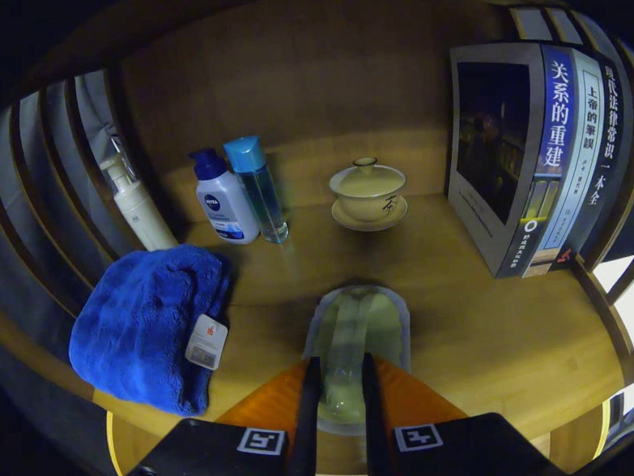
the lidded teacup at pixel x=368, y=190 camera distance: 259 mm
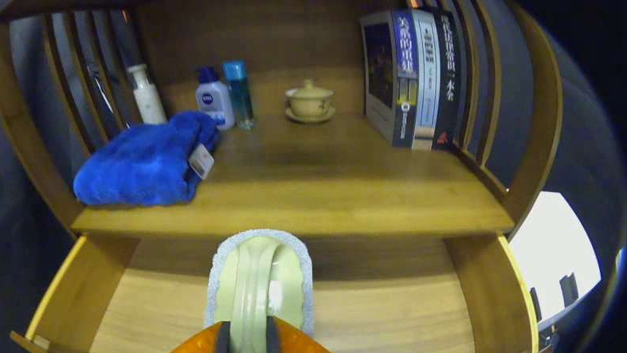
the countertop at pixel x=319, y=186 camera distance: 289 mm
